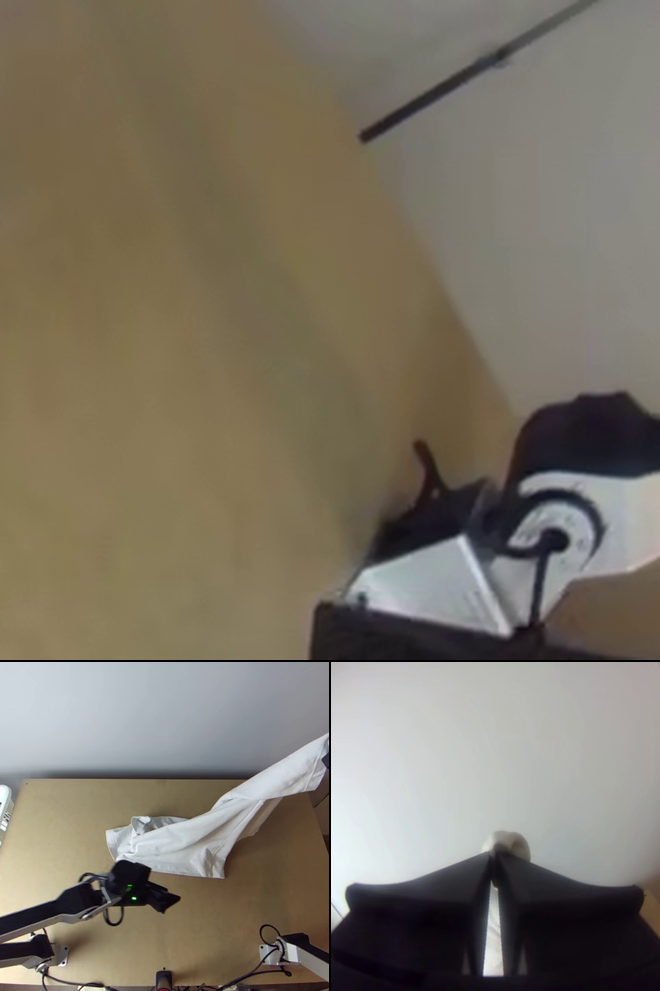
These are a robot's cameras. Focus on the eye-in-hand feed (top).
**Taking 880 millimetres as the threshold, is point [384, 420] beyond it from the camera?
(A) Yes (B) No**
B

**Can you tell how far point [6, 510] is from the camera?
(A) 287 millimetres (B) 642 millimetres (C) 429 millimetres**
A

**Would point [324, 272] be more than 400 millimetres from the camera in this shot?
(A) Yes (B) No**
A

**Can you tell how far point [225, 606] is from the camera?
(A) 181 millimetres (B) 703 millimetres (C) 1388 millimetres (D) 356 millimetres**
D

**What's the range from the camera to point [1, 165]?
(A) 355 millimetres (B) 729 millimetres (C) 3068 millimetres (D) 1495 millimetres**
A

**Quick one: depth of point [436, 601]?
(A) 219 millimetres (B) 109 millimetres (C) 439 millimetres**
C

